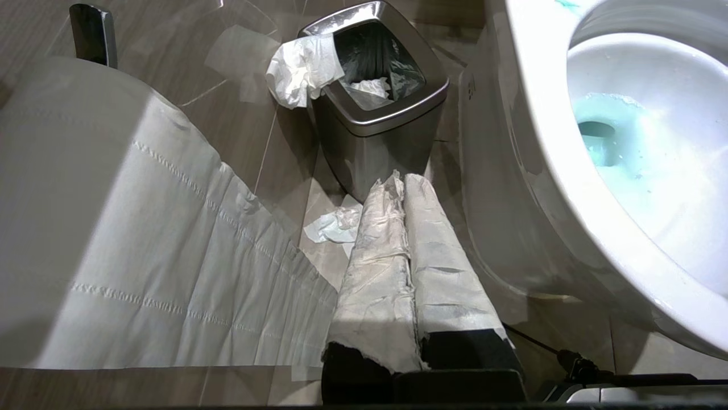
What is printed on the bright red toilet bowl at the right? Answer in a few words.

The toilet bowl is white, not red.

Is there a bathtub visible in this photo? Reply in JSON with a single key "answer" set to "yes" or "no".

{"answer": "no"}

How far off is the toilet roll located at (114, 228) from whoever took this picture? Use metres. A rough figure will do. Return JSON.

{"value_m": 0.12}

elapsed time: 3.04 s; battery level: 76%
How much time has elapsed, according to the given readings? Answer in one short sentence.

The elapsed time is 3.04 s.

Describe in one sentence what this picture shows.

A gripper with worn, pale-wrapped fingers points toward a metallic waste bin in a bathroom, with a toilet on the right and hanging white paper on the left.

